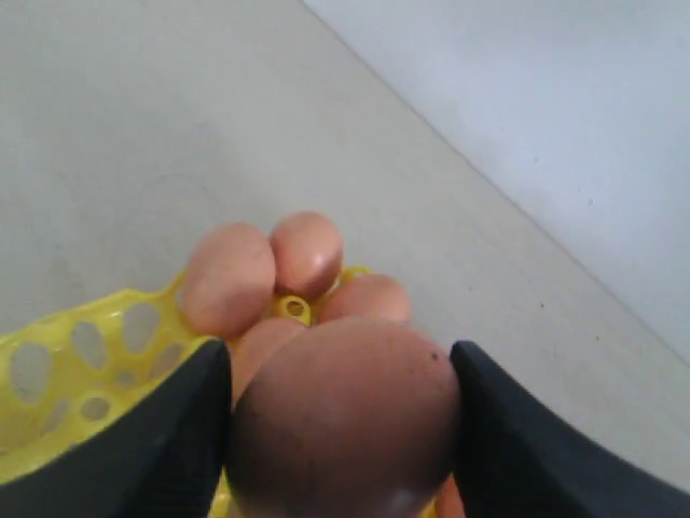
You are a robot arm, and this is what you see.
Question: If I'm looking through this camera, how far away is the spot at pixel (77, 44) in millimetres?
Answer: About 407mm.

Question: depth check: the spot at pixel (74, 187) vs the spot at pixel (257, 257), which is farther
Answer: The spot at pixel (74, 187).

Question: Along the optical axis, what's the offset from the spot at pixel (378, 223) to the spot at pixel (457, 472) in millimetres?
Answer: About -282mm.

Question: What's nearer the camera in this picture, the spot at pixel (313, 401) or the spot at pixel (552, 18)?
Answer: The spot at pixel (313, 401).

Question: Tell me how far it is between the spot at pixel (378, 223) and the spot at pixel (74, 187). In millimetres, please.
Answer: About 201mm.

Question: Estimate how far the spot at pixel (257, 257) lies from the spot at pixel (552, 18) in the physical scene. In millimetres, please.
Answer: About 284mm.

